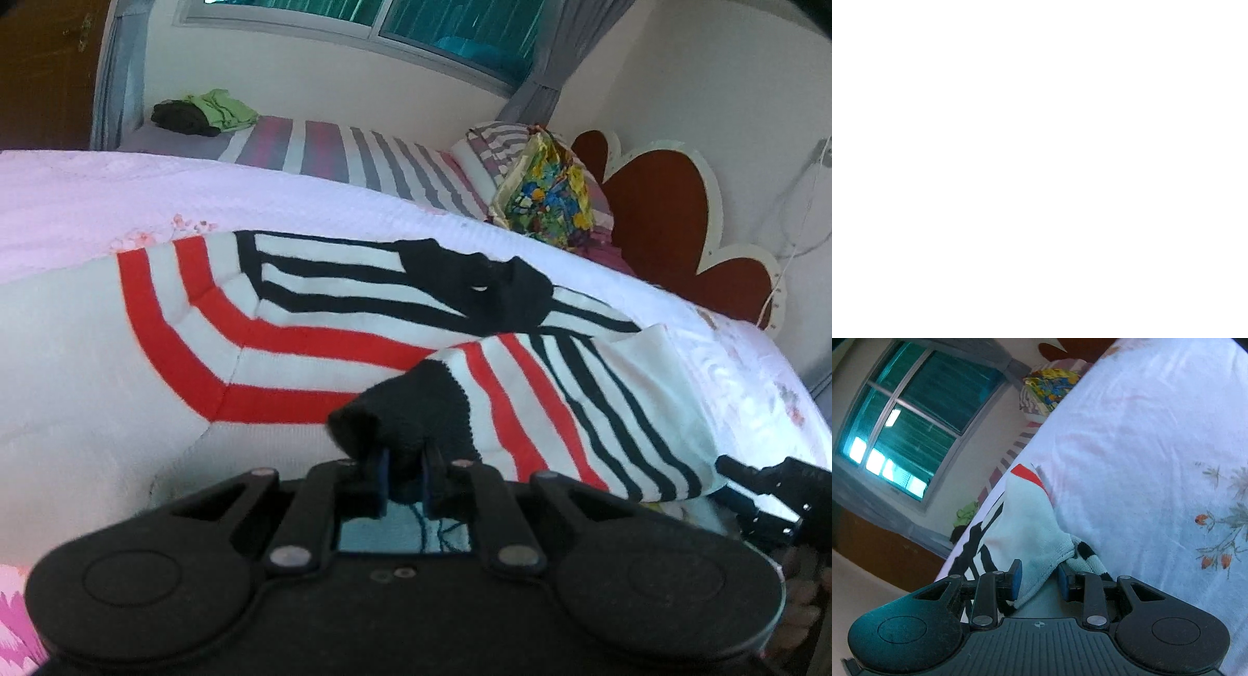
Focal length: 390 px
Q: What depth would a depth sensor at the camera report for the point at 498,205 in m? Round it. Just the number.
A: 1.2
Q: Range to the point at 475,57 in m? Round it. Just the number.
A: 1.6
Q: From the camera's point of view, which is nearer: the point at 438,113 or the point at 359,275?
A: point at 359,275
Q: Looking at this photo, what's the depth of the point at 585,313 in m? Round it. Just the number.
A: 0.3
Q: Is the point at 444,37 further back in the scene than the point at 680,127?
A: yep
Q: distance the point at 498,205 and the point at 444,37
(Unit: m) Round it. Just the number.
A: 1.1
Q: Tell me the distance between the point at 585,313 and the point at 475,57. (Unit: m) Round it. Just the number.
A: 1.9
